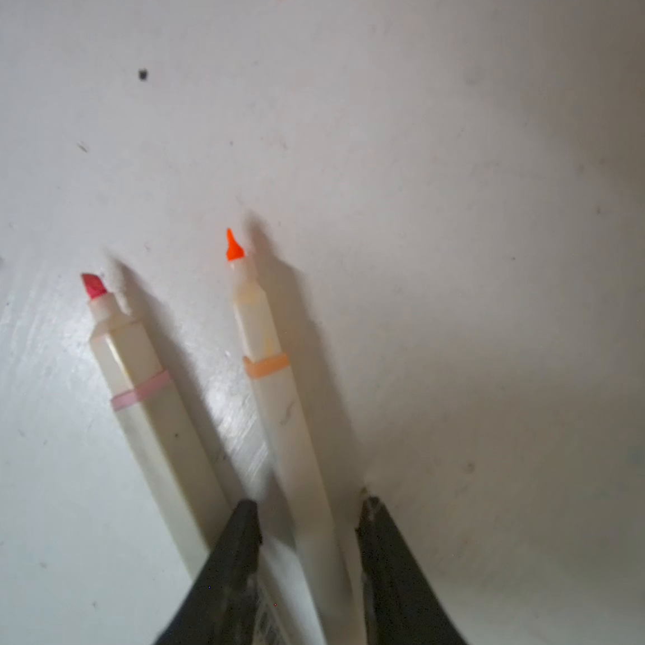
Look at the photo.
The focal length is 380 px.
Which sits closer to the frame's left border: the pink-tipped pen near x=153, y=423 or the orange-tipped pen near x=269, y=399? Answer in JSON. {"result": "the pink-tipped pen"}
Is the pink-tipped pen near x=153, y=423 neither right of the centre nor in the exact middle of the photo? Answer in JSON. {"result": "yes"}
